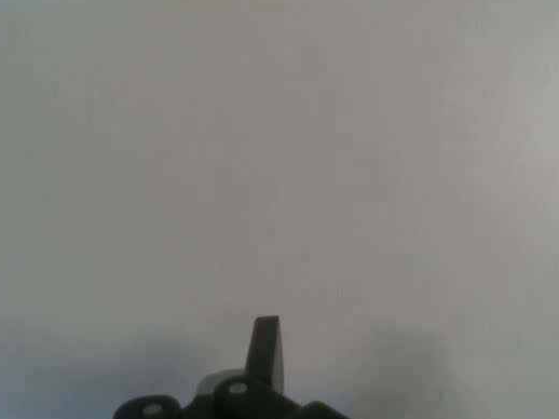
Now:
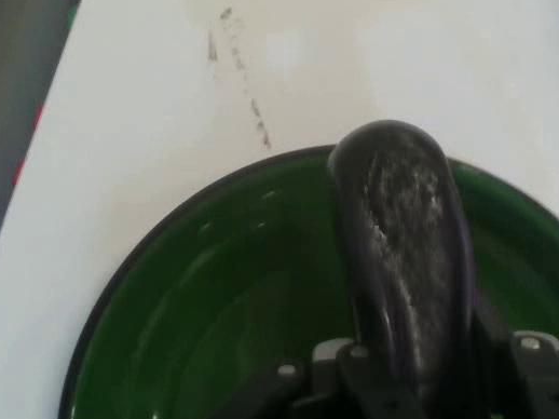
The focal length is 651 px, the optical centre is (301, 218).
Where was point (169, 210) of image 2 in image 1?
out of view
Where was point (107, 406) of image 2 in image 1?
out of view
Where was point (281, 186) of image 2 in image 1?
out of view
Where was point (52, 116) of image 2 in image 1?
out of view
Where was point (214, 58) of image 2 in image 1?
out of view
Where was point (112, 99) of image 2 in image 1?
out of view
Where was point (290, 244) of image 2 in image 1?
out of view
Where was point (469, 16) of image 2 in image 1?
out of view
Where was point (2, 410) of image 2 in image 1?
out of view
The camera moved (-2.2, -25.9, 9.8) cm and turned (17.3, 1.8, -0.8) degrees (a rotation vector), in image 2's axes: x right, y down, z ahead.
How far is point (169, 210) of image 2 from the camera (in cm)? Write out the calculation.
Match in image 1: out of view, so can't triangulate
Depth by eye ≈ 29.9 cm
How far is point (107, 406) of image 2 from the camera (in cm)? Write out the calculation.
Match in image 1: out of view, so can't triangulate
Depth by eye ≈ 25.6 cm
